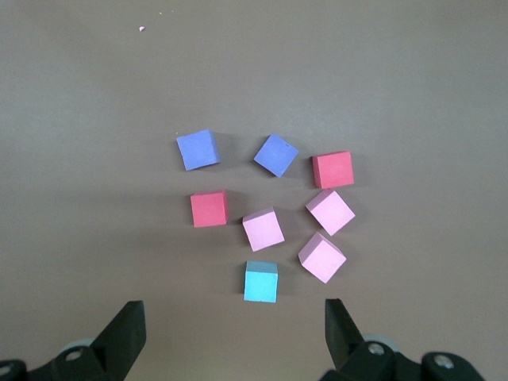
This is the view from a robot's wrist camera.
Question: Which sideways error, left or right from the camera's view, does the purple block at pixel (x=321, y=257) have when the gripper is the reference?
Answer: right

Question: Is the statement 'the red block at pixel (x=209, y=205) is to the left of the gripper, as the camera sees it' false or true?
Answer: true

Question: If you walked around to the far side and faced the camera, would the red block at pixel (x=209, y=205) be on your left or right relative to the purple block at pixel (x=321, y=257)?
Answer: right

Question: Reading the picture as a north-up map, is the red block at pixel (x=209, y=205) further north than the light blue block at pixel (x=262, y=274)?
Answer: yes

